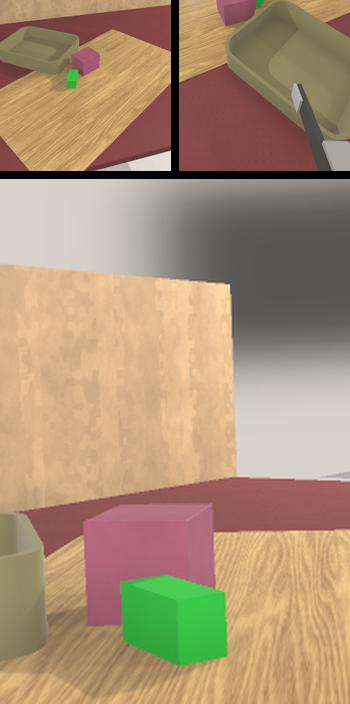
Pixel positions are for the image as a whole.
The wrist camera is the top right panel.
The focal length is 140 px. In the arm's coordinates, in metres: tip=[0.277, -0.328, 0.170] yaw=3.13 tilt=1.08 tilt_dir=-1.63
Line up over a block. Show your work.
Block: pixel (235, 3)
Where the gripper would land if lowered straight down: (235, 118)
Offset right in the image ≈ -0.015 m
Offset up in the image ≈ 0.237 m
Image right, in the arm's axes = (cos(yaw), sin(yaw)) = (cos(3.13), sin(3.13)) = (-1.000, 0.012)
Image up, in the arm's axes = (-sin(yaw), cos(yaw)) = (-0.012, -1.000)
Move = offset right · image right + offset up · image up = -0.015 · (-1.000, 0.012) + 0.237 · (-0.012, -1.000) = (0.012, -0.237) m
New position = tip + move = (0.277, -0.328) + (0.012, -0.237) = (0.289, -0.565) m
Distance to move = √(0.012² + (-0.237)²) = 0.237 m
Lined up to begin with (within 0.02 m)? 0.237 ≥ 0.02, so no
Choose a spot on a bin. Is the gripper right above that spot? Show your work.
Bin: pixel (307, 61)
Where the gripper would land if lowered straight down: (235, 118)
Offset right in the image ≈ 0.161 m
Offset up in the image ≈ 0.132 m
Image right, in the arm's axes = (cos(yaw), sin(yaw)) = (cos(3.13), sin(3.13)) = (-1.000, 0.012)
Image up, in the arm's axes = (-sin(yaw), cos(yaw)) = (-0.012, -1.000)
Move = offset right · image right + offset up · image up = 0.161 · (-1.000, 0.012) + 0.132 · (-0.012, -1.000) = (-0.163, -0.130) m
New position = tip + move = (0.277, -0.328) + (-0.163, -0.130) = (0.114, -0.458) m
Distance to move = √((-0.163)² + (-0.130)²) = 0.208 m
Lined up (within 0.02 m)? 0.208 ≥ 0.02, so no
